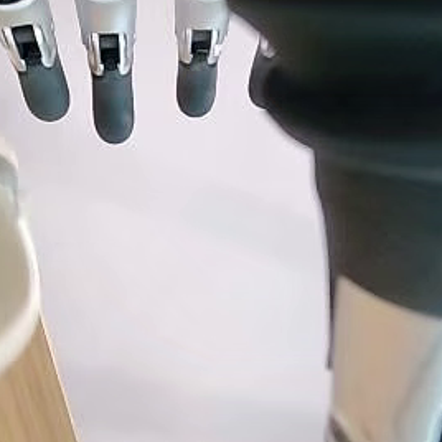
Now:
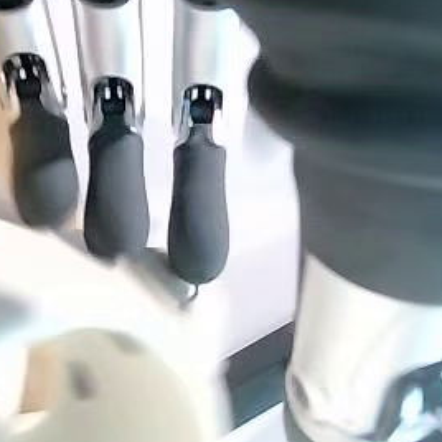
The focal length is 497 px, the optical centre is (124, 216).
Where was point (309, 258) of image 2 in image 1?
on the gripper
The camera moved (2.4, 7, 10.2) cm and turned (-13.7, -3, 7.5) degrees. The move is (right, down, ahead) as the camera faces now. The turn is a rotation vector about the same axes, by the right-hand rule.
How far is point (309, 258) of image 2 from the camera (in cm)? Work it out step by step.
Match in image 1: it moves with the camera, so can't triangulate
Depth: about 7.3 cm
